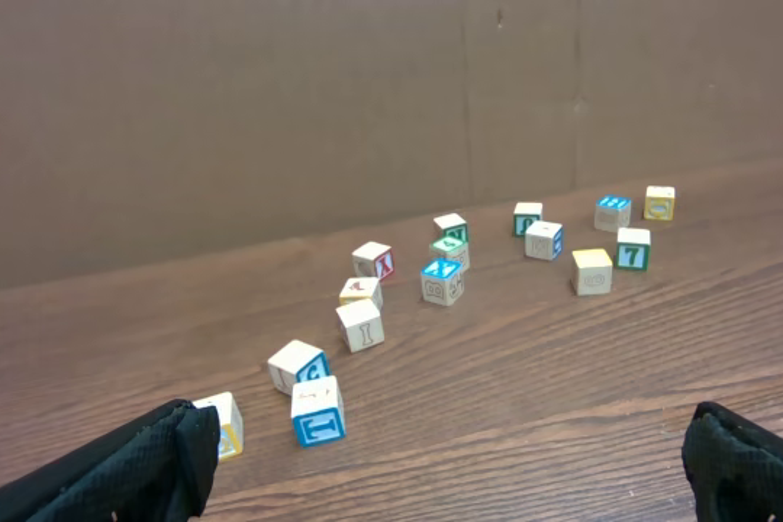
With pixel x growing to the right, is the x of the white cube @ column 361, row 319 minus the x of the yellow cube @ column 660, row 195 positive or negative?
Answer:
Negative
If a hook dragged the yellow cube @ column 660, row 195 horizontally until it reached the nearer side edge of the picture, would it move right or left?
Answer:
Right
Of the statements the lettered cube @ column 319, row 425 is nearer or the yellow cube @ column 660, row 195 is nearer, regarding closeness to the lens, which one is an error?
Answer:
The yellow cube is nearer
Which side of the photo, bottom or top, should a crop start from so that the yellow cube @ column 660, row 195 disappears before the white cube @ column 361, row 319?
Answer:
Top
